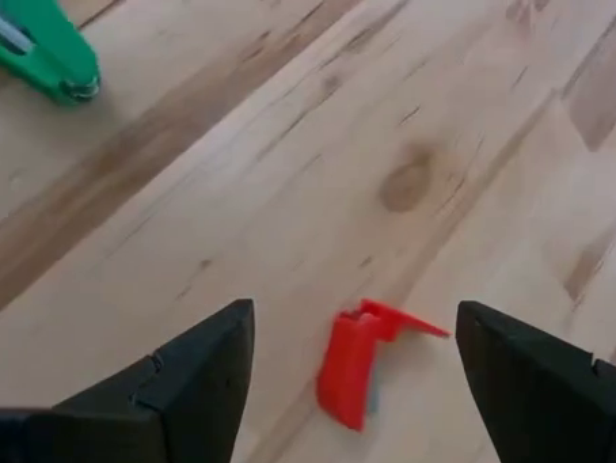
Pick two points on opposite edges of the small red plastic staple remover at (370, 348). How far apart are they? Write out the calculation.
Physical size: about 4.5 cm
Edges: (320, 404), (404, 313)
Apparent size = sqrt((404 - 320)^2 + (404 - 313)^2) = 124 px
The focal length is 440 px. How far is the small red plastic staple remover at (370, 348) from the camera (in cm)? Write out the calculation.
Distance from the camera = focal length * physical size / apparent size = 440 * 4.5 / 124 = 16.0 cm
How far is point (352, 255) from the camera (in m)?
0.168
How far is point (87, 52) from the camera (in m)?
0.115
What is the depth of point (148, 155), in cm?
13.5
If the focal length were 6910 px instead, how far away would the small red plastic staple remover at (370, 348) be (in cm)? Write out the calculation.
Distance from the camera = focal length * physical size / apparent size = 6910 * 4.5 / 124 = 250.8 cm
